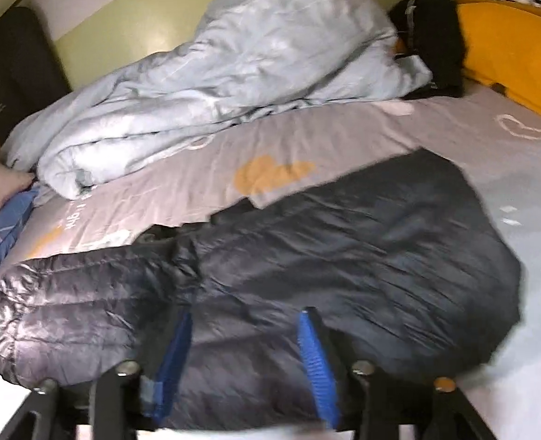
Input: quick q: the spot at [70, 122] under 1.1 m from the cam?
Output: Yes.
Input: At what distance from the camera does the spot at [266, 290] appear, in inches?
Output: Approximately 7.7 in.
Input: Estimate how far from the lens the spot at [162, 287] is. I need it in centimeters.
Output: Approximately 23.8 cm.
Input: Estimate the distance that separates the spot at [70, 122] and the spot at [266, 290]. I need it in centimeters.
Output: Approximately 82.7 cm.
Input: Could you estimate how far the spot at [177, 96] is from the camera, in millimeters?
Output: Approximately 618 mm.
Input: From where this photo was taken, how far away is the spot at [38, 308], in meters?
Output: Approximately 0.224 m.
